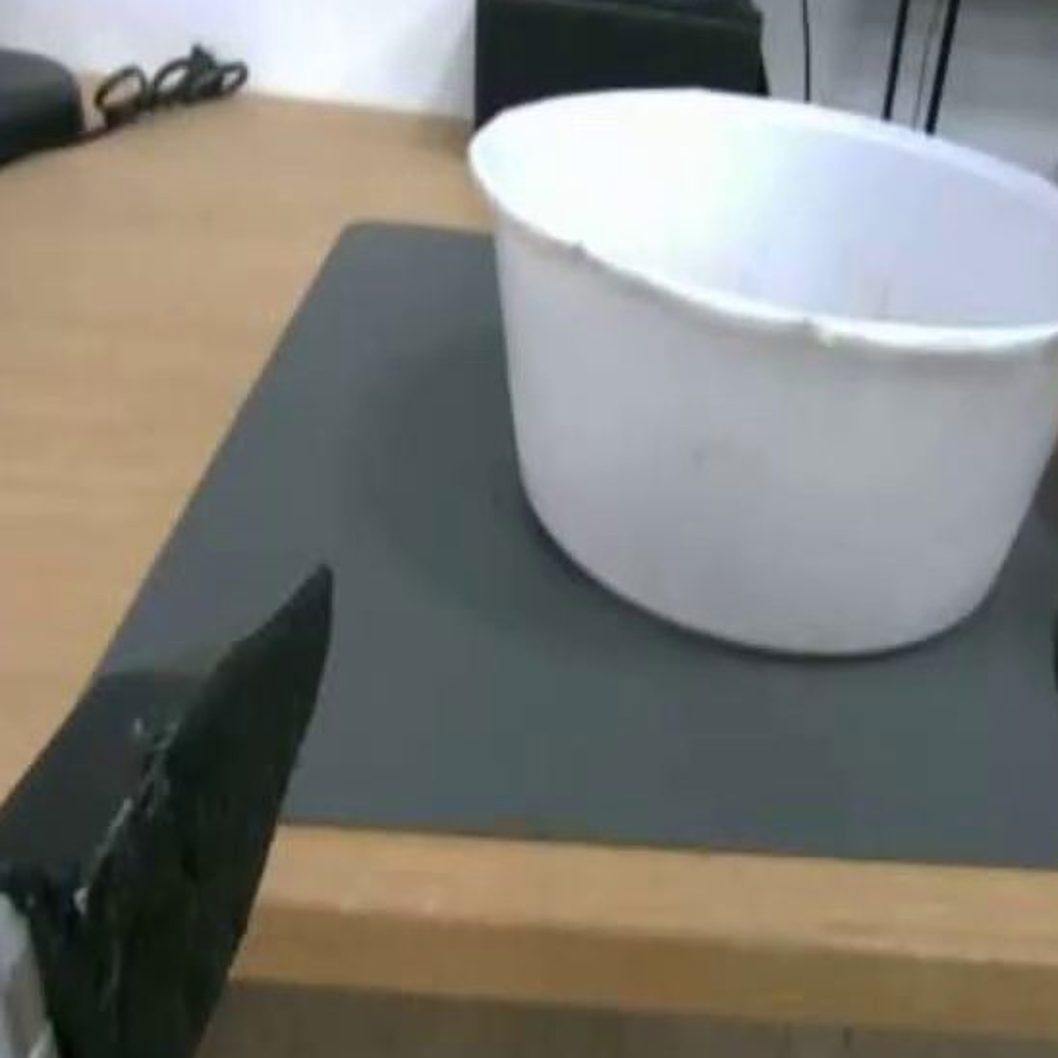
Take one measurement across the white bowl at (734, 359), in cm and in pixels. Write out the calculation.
Actual size: about 17.4 cm
Opposite edges: (501, 288), (1047, 455)
Size in pixels = sqrt((1047 - 501)^2 + (455 - 288)^2) = 571 px
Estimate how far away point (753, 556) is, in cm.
28.3
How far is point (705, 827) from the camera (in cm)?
25.2
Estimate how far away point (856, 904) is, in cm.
23.9
